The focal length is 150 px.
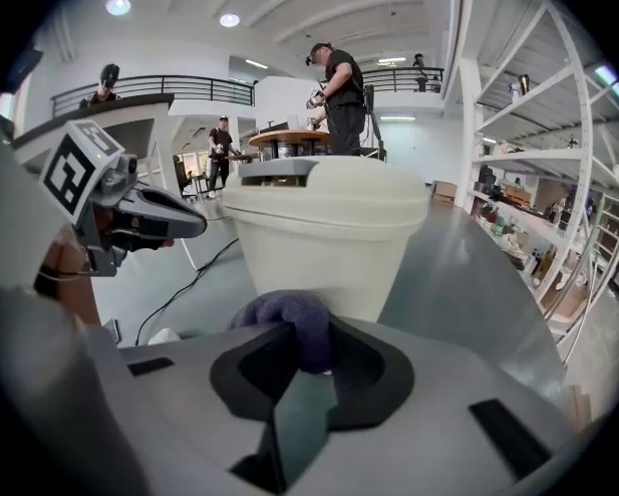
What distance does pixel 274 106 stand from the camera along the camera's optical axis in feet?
11.504

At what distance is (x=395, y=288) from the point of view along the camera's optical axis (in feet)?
1.749

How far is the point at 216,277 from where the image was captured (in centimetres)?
59.6

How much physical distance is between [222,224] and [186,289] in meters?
0.832

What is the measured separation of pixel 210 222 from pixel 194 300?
1.062 m

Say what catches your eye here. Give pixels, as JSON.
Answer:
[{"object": "bunched purple cloth", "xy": [310, 328]}]

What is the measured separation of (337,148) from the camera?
1.149 metres

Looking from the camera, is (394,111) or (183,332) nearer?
(183,332)

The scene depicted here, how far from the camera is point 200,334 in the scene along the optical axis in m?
0.363

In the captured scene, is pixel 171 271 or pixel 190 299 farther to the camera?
pixel 171 271

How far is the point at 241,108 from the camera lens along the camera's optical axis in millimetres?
3721

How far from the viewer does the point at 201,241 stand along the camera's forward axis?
926 millimetres

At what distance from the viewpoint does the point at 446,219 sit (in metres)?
1.204

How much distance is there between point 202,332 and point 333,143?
4.929 ft

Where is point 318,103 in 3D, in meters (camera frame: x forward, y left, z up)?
(0.968, -0.074, 1.205)

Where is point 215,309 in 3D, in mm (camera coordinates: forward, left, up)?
(451, 319, -212)

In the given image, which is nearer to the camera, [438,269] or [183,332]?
[183,332]

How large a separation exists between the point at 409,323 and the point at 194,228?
577 millimetres
